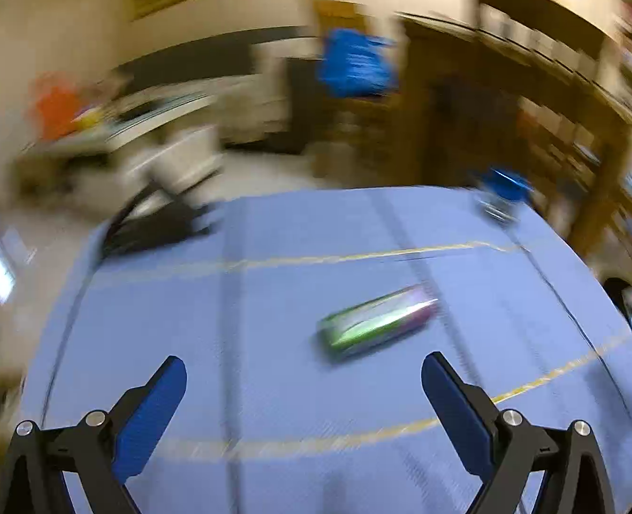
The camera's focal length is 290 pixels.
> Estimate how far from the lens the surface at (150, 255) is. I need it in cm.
27.6
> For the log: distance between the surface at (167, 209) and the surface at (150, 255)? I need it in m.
0.053
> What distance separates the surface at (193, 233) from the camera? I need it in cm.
30.2
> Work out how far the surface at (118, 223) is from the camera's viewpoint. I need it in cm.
28.6
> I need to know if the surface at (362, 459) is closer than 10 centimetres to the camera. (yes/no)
No.
